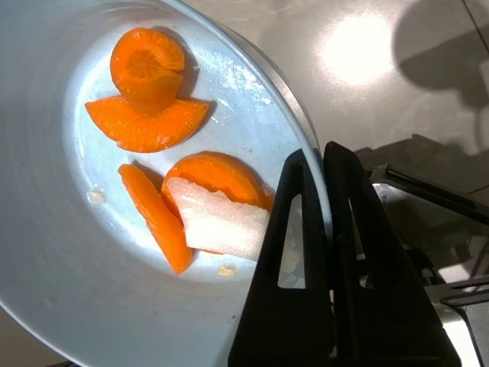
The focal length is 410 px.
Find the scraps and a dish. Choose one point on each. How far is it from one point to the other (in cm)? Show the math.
Scraps: at (152, 122), depth: about 12.5 cm
Dish: at (4, 199), depth: about 12.5 cm
Difference in the image plane: about 5.1 cm
Depth difference = 12.5 - 12.5 = 0.0 cm
Total distance = sqrt(difference in the image plane^2 + depth difference^2) = sqrt(5.1^2 + 0.0^2) = 5.1 cm
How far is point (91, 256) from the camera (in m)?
0.142
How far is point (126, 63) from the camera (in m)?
0.114
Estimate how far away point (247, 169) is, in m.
0.128
